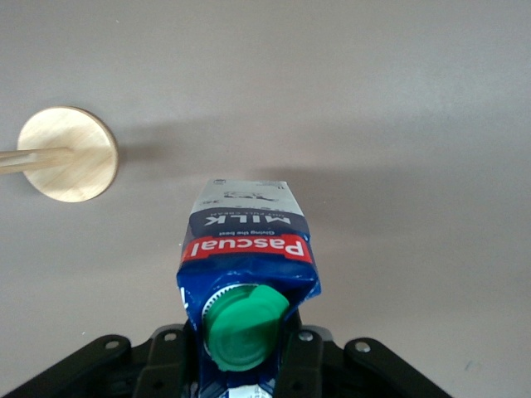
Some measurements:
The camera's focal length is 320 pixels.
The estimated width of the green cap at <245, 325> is 2.8 cm.
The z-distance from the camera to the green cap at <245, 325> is 11.9 cm.
